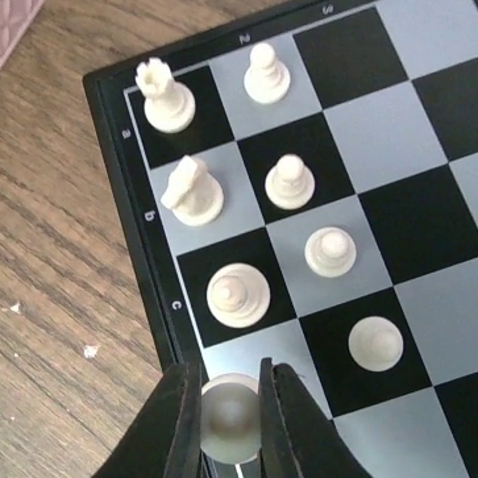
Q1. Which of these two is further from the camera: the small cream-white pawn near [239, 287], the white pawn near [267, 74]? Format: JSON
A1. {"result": "white pawn"}

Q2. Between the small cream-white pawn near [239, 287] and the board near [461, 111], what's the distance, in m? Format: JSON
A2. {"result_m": 0.099}

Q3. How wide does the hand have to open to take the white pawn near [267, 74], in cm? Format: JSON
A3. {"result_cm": 1.6}

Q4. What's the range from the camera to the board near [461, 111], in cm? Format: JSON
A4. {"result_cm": 17.1}

